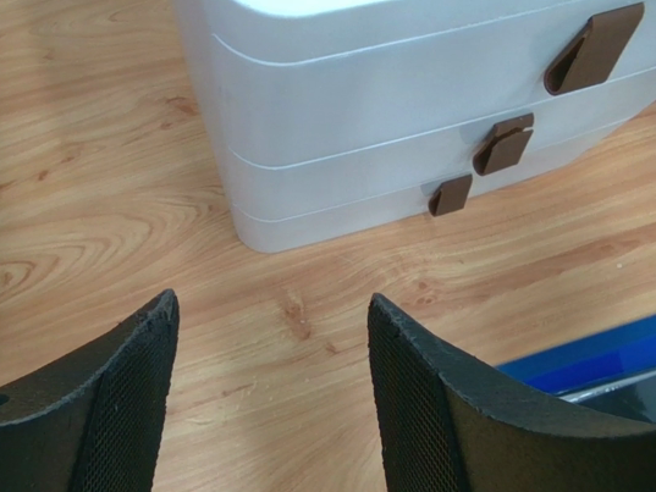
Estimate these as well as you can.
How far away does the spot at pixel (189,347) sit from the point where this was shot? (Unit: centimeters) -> Approx. 34.5 cm.
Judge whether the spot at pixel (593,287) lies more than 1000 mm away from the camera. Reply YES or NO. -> NO.
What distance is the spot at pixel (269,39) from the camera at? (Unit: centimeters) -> Approx. 14.1 cm.
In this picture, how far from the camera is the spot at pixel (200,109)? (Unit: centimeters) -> Approx. 35.8 cm.
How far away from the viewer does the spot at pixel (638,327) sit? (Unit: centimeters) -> Approx. 38.9 cm.
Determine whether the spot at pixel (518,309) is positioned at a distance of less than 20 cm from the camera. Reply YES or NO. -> NO.
